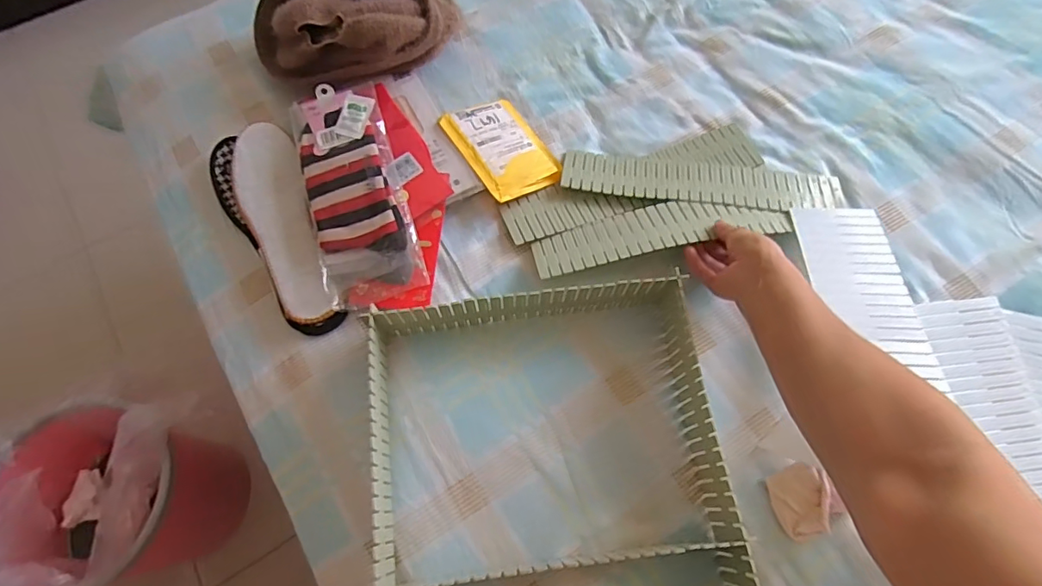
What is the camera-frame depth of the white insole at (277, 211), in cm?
57.4
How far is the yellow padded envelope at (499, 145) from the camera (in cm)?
62.2
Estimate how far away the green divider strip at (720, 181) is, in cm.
61.2
